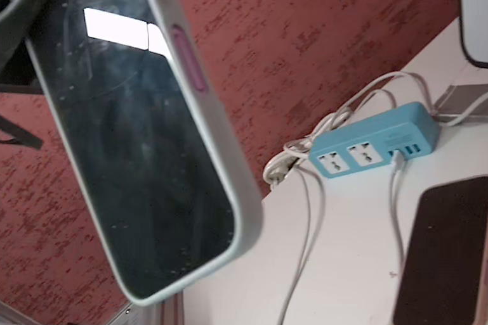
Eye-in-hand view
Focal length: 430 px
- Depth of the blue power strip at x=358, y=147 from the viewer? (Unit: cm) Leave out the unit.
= 51.8
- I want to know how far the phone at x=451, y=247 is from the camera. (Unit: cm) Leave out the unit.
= 37.3
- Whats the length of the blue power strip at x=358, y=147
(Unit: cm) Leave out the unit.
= 16.1
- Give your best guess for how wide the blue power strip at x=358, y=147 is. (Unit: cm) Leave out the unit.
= 5.5
